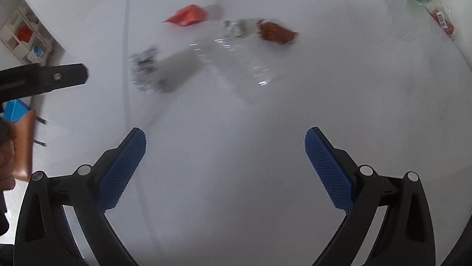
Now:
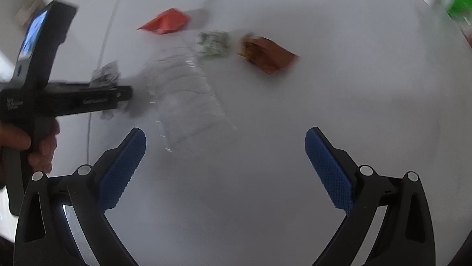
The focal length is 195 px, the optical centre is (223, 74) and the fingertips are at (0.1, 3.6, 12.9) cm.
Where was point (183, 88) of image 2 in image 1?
[218, 62]
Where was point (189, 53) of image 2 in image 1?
[218, 36]
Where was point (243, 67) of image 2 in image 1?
[260, 42]
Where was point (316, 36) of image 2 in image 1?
[308, 19]
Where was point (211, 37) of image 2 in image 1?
[233, 22]
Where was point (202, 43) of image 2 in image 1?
[226, 28]
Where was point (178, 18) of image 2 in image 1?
[199, 12]
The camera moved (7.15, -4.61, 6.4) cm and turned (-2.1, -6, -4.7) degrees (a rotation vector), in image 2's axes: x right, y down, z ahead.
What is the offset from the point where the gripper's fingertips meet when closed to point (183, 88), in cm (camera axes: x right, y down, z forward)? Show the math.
Same point in image 1: (218, 62)
Lens distortion: small
Corrected for the turn = (218, 62) rotated by (2.1, 6, 4.7) degrees = (240, 55)
Disparity in x = 240 - 183 = 57 px
Pixels from centre = 240 - 223 = 17 px
Depth = (focal length * move right - pixels from centre * move ahead) / disparity = (195 * 7.15 - 17 * 6.4) / 57 = (1394.25 - 108.8) / 57 = 1285.45 / 57 = 22.6 cm
Right of the camera = (x - centre x) * depth / focal length = (183 - 223) * 22.6 / 195 = -4.6 cm
Down from the camera = (y - centre y) * depth / focal length = (88 - 74) * 22.6 / 195 = 1.6 cm
Offset = (right, down, depth) - fingertips = (-4.6, 1.6, 22.6) - (0.1, 3.6, 12.9) = (-4.7, -2.0, 9.7) cm
Between the fingers? no
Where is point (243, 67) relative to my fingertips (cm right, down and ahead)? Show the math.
Same point in image 1: (260, 42)
Lens distortion: small
Corrected for the turn = (260, 42) rotated by (2.1, 6, 4.7) degrees = (285, 38)
Disparity in x = 285 - 243 = 42 px
Pixels from centre = 285 - 223 = 62 px
Depth = (focal length * move right - pixels from centre * move ahead) / disparity = (195 * 7.15 - 62 * 6.4) / 42 = (1394.25 - 396.8) / 42 = 997.45 / 42 = 23.7 cm
Right of the camera = (x - centre x) * depth / focal length = (243 - 223) * 23.7 / 195 = 2.4 cm
Down from the camera = (y - centre y) * depth / focal length = (67 - 74) * 23.7 / 195 = -0.9 cm
Offset = (right, down, depth) - fingertips = (2.4, -0.9, 23.7) - (0.1, 3.6, 12.9) = (2.3, -4.5, 10.8) cm
Between the fingers? no
